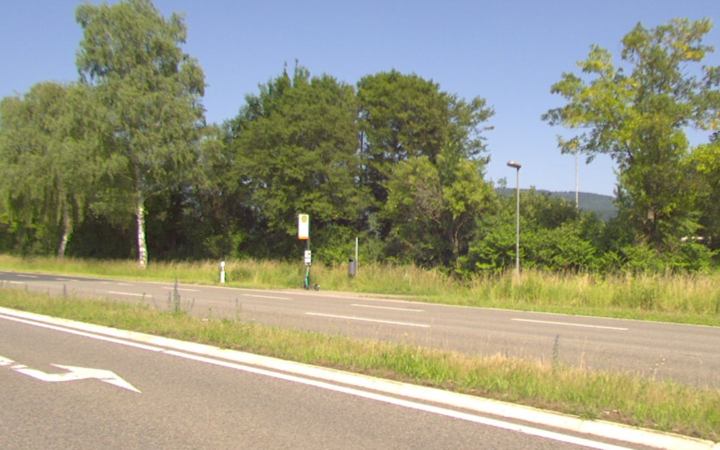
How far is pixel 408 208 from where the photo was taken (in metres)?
37.7

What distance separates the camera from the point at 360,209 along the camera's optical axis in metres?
42.1

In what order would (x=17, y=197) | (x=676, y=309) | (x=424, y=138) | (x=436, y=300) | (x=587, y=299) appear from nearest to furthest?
1. (x=676, y=309)
2. (x=587, y=299)
3. (x=436, y=300)
4. (x=424, y=138)
5. (x=17, y=197)

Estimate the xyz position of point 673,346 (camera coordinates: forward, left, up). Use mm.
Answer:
(11632, -5710, -2157)

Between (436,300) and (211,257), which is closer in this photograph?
(436,300)

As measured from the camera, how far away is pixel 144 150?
143 ft

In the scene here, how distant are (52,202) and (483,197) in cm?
3989

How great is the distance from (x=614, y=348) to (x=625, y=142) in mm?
19473

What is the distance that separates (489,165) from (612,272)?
14.3 m

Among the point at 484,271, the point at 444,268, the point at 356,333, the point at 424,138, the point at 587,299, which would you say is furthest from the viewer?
the point at 424,138

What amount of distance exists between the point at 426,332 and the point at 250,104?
137ft

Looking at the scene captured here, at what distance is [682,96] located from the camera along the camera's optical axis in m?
31.9

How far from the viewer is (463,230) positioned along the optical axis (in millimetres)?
35828

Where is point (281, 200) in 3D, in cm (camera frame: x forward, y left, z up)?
(4713, 527, 162)

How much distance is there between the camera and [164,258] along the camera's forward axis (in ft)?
203

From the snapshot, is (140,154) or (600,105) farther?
(140,154)

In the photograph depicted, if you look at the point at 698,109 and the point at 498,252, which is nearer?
the point at 698,109

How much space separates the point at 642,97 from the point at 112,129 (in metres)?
32.4

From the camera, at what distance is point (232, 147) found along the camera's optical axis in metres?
52.7

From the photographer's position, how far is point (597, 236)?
32604 mm

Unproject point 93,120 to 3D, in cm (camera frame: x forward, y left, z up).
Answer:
(4358, 1626, 626)

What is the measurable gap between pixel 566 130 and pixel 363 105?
2051cm

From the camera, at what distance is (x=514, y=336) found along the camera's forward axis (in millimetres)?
12970
